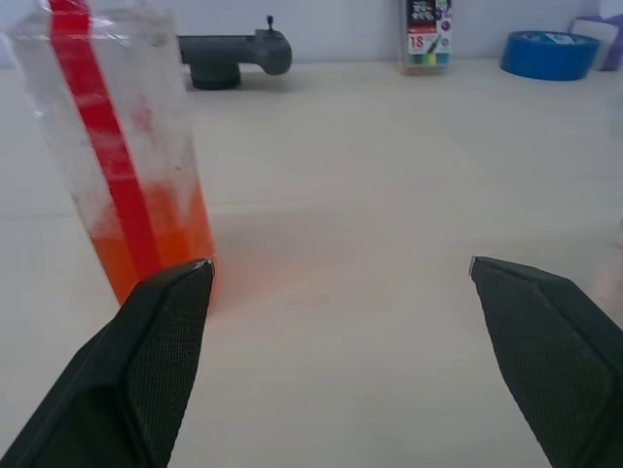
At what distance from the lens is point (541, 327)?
0.07m

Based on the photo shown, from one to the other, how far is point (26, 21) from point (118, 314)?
0.11 meters

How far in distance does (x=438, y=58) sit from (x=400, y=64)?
54 millimetres

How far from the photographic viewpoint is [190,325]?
8.5cm

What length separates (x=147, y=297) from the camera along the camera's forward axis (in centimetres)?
7.3

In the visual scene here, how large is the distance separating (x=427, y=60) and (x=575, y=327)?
0.54 metres

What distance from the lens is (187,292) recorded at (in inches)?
3.33

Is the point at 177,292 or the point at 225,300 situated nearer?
the point at 177,292

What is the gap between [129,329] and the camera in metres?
0.07

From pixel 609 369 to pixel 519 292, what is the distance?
24 millimetres

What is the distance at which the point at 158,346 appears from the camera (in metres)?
0.07

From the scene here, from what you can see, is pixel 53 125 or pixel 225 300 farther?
pixel 225 300

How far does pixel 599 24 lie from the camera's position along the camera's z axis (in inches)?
22.46

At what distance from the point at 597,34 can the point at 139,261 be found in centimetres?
71.8

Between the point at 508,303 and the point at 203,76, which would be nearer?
the point at 508,303

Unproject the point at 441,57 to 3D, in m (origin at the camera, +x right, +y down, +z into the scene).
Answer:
(0.178, -0.247, 0.531)

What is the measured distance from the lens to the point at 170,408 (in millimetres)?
72

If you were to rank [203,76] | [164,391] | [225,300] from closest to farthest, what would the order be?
1. [164,391]
2. [225,300]
3. [203,76]

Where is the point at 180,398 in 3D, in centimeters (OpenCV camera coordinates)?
(-2.6, 3.3, 7.7)

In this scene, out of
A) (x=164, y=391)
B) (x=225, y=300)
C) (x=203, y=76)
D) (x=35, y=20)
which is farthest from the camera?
(x=203, y=76)

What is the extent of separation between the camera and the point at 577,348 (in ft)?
0.21

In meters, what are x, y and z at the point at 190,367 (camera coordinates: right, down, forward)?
(-0.027, 0.029, 0.084)
